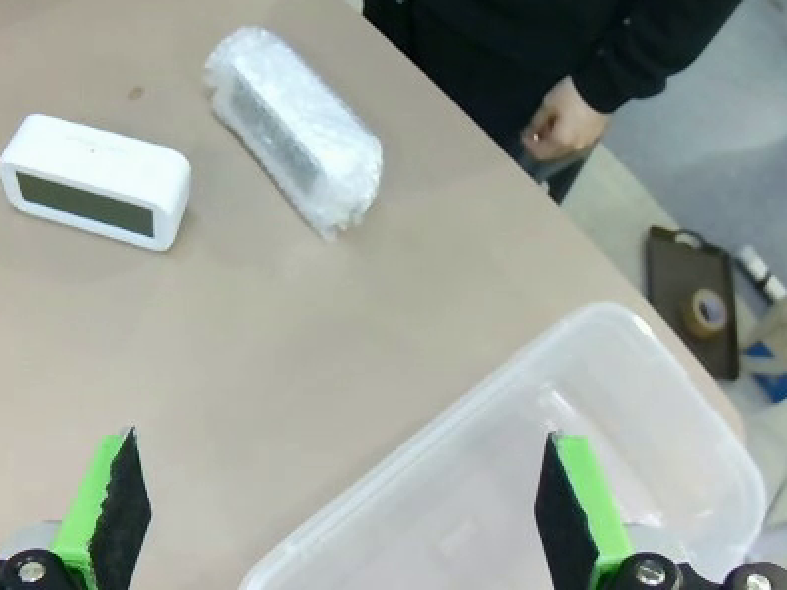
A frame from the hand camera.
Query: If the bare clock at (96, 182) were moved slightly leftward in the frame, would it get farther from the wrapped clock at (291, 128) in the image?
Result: Yes
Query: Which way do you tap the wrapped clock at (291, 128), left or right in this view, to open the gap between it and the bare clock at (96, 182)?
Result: Right
